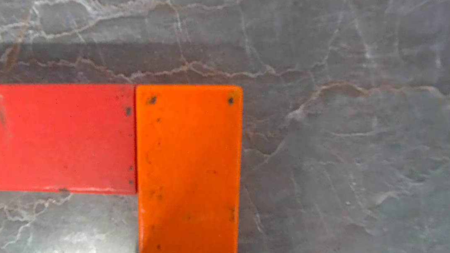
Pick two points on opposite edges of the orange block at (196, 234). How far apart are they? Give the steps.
True size ≈ 2.9 cm
Edge pixels: (139, 234), (237, 234)
Size in the image = 237 − 139 = 98 px
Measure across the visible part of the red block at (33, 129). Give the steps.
True size ≈ 2.9 cm
Edge pixels: (33, 84), (33, 190)
Size in the image = 190 − 84 = 106 px
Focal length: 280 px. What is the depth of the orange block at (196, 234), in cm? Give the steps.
Distance from the camera = focal length × true size / size in the image = 280 × 2.9 / 98 = 8.3 cm
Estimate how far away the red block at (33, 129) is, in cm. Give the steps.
Distance from the camera = focal length × true size / size in the image = 280 × 2.9 / 106 = 7.7 cm
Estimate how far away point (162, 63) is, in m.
0.092
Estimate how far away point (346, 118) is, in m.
0.092
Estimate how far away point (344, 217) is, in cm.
9.6
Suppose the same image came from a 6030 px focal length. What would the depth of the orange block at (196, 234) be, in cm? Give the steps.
Distance from the camera = focal length × true size / size in the image = 6030 × 2.9 / 98 = 178.4 cm
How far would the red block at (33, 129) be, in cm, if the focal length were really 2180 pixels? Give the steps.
Distance from the camera = focal length × true size / size in the image = 2180 × 2.9 / 106 = 59.6 cm
